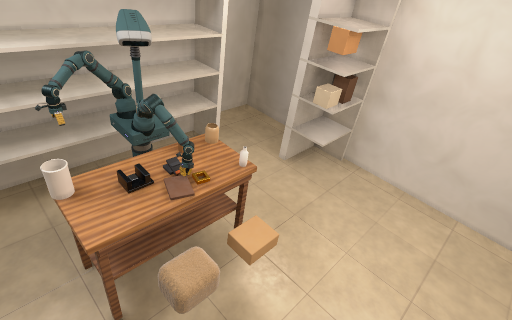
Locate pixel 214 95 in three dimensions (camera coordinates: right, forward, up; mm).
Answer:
(-492, 3463, 764)

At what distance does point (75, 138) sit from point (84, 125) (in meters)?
0.23

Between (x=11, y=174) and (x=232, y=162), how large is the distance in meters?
2.16

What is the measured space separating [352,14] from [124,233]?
122.44 inches

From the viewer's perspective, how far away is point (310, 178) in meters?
3.50

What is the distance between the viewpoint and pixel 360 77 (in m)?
3.36

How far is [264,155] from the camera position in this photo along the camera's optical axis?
148.70 inches

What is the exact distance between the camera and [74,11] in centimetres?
244.4

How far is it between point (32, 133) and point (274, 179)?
2.36 metres

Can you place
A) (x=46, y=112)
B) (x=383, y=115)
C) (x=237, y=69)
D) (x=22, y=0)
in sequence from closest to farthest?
(x=22, y=0), (x=46, y=112), (x=383, y=115), (x=237, y=69)

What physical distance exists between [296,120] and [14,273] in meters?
2.90

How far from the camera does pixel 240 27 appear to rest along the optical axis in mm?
4111

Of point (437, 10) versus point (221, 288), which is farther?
point (437, 10)

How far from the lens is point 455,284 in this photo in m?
2.52

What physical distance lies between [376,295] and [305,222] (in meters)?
0.86

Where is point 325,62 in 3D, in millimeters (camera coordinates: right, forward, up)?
(724, 3046, 1016)

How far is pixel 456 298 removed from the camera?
2410 millimetres

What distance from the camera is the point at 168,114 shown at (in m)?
1.72

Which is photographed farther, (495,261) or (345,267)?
(495,261)

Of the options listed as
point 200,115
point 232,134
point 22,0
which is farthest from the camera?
point 232,134

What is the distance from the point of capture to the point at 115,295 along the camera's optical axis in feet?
5.86

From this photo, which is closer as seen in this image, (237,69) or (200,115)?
(200,115)

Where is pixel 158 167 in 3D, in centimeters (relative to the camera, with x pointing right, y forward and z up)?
(-67.3, 201.7, -5.2)
